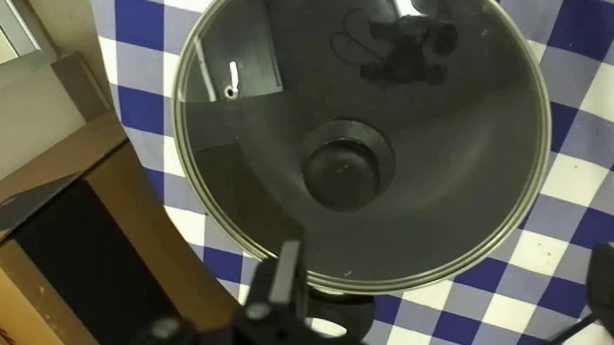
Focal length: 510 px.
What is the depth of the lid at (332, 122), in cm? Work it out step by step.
True size ≈ 24.2 cm
Edges: (173, 122), (550, 122)
Size in pixels = 550 − 173 = 377 px
Depth = focal length × true size / size in pixels = 510 × 24.2 / 377 = 32.7 cm
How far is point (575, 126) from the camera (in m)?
0.409
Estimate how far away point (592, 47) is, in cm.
37.8
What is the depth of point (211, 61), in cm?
32.4
